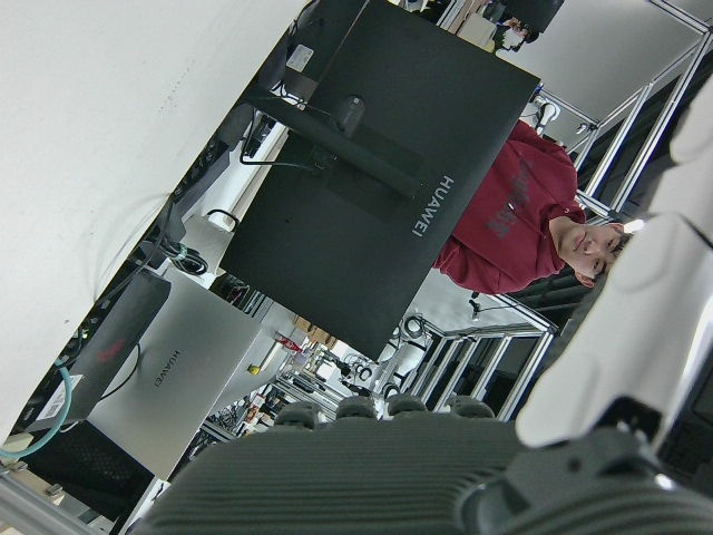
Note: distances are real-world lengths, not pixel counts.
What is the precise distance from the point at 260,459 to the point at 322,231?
0.756m

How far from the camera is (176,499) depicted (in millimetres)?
95

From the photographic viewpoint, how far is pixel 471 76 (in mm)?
840

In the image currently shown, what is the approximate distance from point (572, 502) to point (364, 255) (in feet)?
2.514

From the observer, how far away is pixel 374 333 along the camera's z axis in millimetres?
850

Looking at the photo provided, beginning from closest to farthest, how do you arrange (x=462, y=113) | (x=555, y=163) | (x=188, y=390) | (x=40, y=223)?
(x=40, y=223)
(x=462, y=113)
(x=188, y=390)
(x=555, y=163)

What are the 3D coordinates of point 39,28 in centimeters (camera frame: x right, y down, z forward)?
(-20.9, -15.9, 33.7)

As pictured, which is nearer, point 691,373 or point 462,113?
point 691,373

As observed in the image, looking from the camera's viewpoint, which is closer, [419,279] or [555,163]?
[419,279]

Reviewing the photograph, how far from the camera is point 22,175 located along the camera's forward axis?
397 millimetres

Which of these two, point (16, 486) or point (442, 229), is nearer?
point (16, 486)

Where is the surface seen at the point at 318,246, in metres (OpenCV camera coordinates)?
(-0.067, -0.039, 0.856)

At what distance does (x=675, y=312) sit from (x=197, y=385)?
908 millimetres

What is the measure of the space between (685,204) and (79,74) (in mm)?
427

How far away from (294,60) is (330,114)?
132 millimetres

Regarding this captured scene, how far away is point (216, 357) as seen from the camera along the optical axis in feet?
3.005

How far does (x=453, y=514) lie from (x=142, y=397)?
94.7 cm

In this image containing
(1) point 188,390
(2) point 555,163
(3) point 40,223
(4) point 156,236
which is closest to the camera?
(3) point 40,223

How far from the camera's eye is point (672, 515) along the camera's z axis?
7.7cm

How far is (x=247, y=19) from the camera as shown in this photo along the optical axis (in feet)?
1.874

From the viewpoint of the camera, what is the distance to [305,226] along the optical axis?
85.9 cm

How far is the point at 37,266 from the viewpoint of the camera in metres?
0.476

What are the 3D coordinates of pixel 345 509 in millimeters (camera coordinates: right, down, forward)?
(-2, 44, 95)
